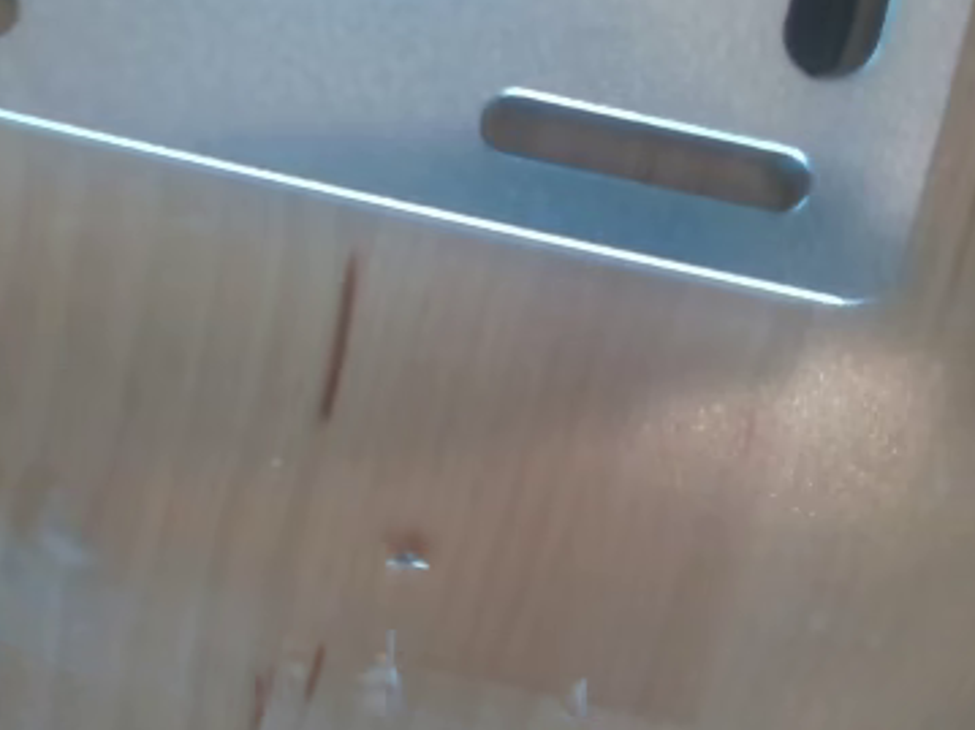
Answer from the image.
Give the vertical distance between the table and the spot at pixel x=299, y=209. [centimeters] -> 0.0
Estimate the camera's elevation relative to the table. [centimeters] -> 16.8
